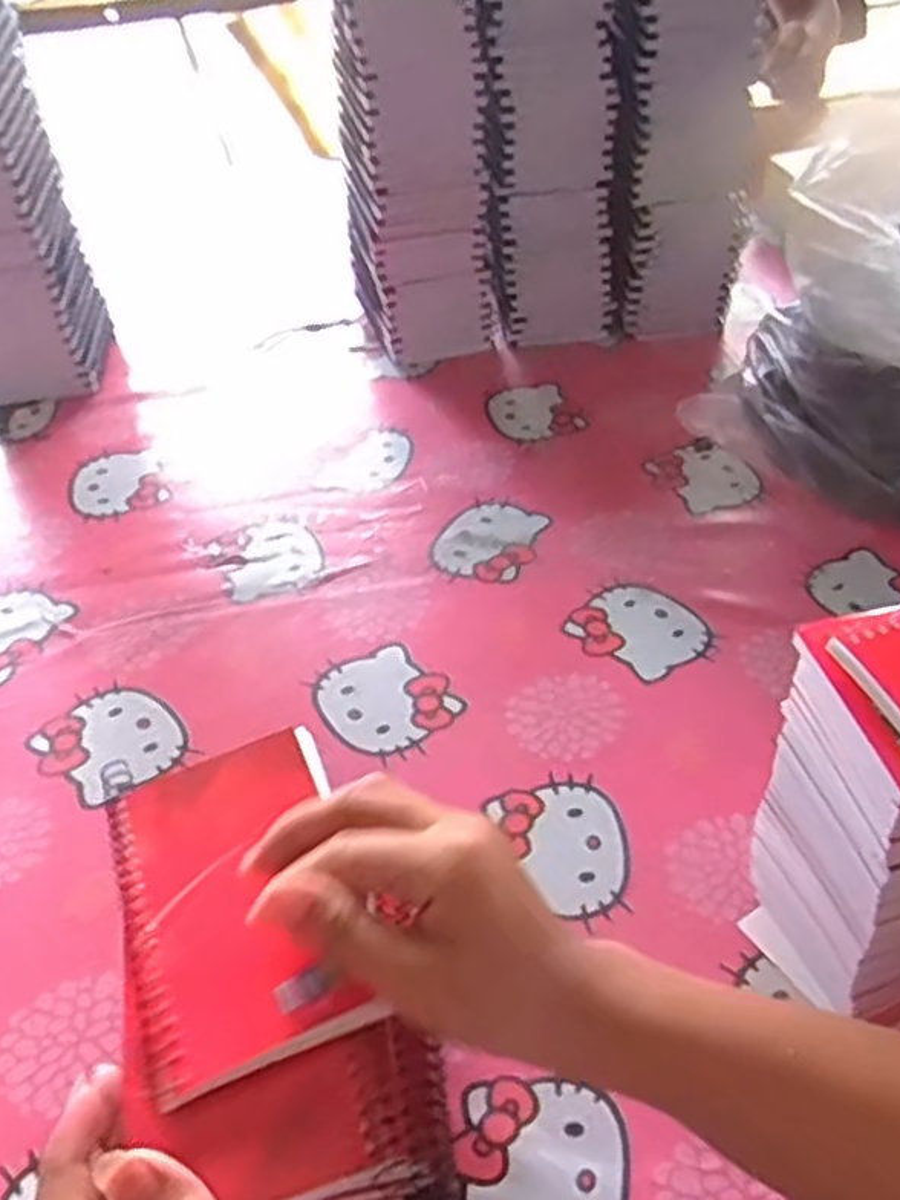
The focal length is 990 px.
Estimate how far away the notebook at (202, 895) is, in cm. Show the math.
Edge pixels: (191, 764), (272, 1065)
Actual span: about 11.7 cm
Apparent span = sqrt((272 - 191)^2 + (1065 - 764)^2) = 312 px
Distance from the camera = focal length * actual span / apparent span = 990 * 11.7 / 312 = 37.1 cm
